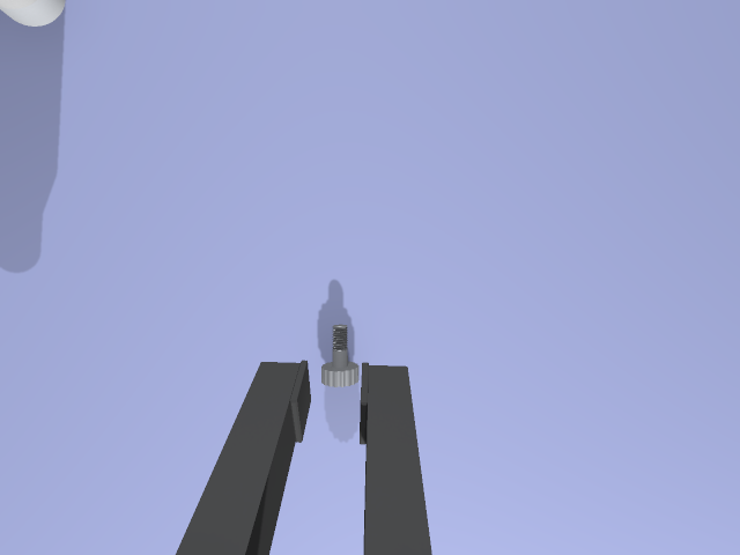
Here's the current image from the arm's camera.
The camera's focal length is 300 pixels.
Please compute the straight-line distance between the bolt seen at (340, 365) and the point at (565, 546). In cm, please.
25.7 cm.
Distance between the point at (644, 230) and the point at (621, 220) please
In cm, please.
2.4 cm.
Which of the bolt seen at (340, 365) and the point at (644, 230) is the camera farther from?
The point at (644, 230).
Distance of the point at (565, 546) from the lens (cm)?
26.4 cm.
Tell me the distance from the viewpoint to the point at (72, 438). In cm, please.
23.0 cm.
